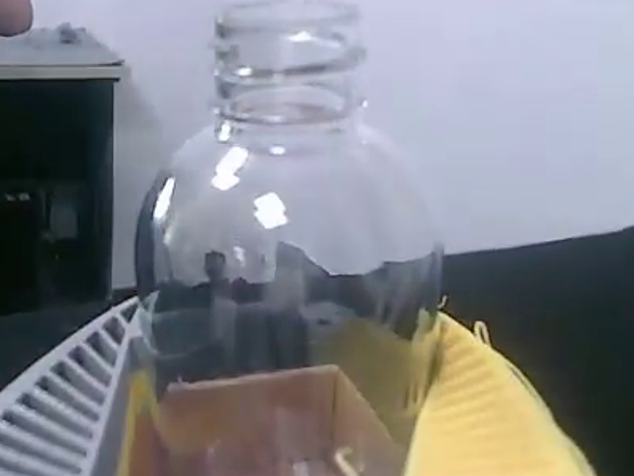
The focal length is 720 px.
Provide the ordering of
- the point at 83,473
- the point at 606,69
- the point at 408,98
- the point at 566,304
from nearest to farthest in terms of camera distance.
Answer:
the point at 83,473, the point at 566,304, the point at 606,69, the point at 408,98

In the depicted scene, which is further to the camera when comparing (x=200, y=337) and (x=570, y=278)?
(x=570, y=278)

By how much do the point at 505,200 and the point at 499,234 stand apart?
48mm

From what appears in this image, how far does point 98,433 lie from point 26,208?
5.496 ft

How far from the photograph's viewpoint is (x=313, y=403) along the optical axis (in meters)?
0.104

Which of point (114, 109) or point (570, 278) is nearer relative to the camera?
point (570, 278)

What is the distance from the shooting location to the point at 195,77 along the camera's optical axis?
1.631 m

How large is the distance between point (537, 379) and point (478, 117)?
22.11 inches

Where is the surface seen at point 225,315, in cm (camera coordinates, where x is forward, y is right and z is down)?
(10.2, -1.3, 1.1)

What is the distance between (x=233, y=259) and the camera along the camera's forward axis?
10.1 cm

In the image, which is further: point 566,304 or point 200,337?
point 566,304

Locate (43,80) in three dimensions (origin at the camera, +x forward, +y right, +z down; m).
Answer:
(1.539, -0.604, -0.347)

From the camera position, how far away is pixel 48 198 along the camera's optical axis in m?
1.664

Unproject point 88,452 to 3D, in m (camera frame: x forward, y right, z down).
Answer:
(0.092, -0.029, 0.027)

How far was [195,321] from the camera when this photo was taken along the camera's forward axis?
10.5 cm

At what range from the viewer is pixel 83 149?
1.646 m

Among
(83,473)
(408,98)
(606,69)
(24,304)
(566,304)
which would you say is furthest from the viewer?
(24,304)

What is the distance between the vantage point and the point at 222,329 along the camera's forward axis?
0.103 meters

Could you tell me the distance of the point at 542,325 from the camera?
0.561 m

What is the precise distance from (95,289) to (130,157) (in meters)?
0.344

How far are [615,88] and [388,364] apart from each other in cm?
82.0

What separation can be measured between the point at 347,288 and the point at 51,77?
5.127 feet

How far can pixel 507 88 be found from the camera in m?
0.942
